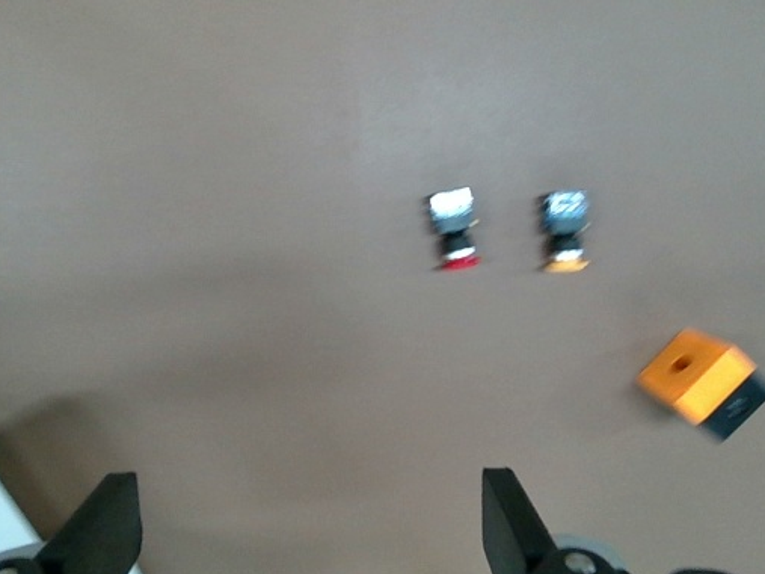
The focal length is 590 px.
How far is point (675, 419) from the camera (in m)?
0.627
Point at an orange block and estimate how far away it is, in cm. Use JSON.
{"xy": [699, 370], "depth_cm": 55.4}
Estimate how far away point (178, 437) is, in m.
0.614
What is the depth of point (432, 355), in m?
0.610
